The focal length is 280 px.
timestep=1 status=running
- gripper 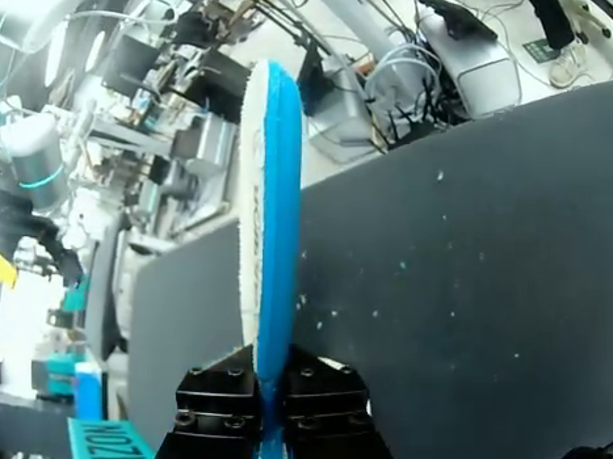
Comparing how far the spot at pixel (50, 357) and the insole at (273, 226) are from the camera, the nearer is the insole at (273, 226).
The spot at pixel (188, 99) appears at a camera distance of 71.8 inches.
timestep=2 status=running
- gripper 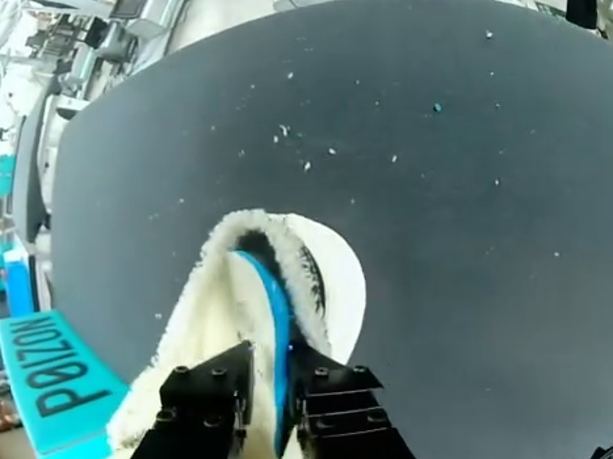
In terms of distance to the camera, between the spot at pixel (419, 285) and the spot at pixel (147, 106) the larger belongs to the spot at pixel (147, 106).
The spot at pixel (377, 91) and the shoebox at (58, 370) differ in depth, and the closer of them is the spot at pixel (377, 91).
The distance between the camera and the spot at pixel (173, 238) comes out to 7.8 inches.
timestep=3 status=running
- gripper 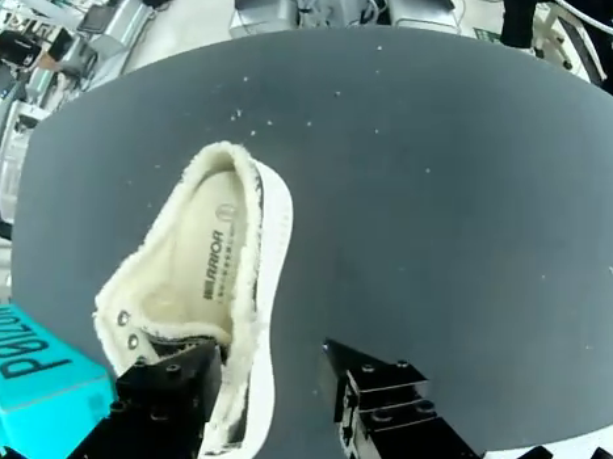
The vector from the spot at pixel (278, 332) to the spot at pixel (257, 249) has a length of 3.2 inches.
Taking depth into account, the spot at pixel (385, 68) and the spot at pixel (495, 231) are 6.1 inches apart.
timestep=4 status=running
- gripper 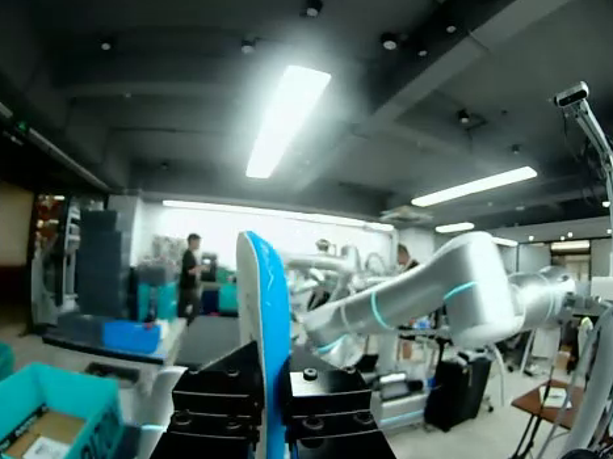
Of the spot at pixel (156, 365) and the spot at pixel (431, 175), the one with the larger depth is the spot at pixel (431, 175).
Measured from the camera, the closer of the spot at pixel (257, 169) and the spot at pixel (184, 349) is the spot at pixel (184, 349).
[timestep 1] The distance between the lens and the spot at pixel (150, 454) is 12.2 inches.
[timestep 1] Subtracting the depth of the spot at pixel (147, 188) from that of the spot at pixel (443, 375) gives -106.5 inches.
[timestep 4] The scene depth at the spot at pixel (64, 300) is 104.5 inches.
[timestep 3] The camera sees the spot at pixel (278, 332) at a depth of 7.8 inches.
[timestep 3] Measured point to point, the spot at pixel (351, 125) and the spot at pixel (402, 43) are 4.1 inches apart.
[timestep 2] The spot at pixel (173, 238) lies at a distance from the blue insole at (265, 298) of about 5.1 inches.
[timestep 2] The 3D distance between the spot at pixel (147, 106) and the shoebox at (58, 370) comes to 14.1 inches.
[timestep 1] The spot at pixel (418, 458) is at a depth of 4.6 inches.
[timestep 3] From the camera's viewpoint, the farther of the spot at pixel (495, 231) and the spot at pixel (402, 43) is the spot at pixel (402, 43).
